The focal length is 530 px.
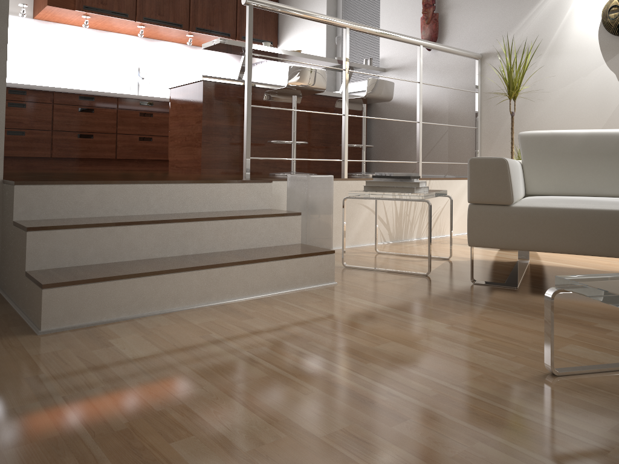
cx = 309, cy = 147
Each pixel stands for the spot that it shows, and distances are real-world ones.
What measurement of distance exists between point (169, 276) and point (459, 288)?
1.25 metres

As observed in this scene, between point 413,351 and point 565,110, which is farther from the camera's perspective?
point 565,110

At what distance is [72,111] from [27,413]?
4.54 meters

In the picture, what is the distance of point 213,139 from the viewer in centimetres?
428

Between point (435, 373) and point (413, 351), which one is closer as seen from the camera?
point (435, 373)

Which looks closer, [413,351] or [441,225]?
[413,351]

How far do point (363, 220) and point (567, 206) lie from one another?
1.57 metres

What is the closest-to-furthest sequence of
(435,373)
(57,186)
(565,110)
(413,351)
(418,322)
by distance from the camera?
(435,373), (413,351), (418,322), (57,186), (565,110)

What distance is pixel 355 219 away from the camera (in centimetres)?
350

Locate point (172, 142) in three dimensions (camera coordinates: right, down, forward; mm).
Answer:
(-1201, -45, 4644)

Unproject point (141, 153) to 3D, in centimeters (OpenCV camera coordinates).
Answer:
(-179, 6, 563)

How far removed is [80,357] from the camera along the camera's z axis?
143 cm

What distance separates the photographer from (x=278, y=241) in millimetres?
2496

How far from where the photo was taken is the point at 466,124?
4.55 m

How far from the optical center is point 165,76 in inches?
255

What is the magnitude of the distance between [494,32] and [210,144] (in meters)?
2.50

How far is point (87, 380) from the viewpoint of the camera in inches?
50.5

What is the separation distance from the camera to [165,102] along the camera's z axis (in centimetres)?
582

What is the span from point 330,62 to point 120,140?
2.35 metres

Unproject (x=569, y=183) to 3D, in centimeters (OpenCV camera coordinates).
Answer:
(131, 19, 268)

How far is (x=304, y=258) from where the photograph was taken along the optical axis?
7.45 feet

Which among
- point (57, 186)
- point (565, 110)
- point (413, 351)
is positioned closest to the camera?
point (413, 351)

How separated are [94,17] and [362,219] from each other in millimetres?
3733
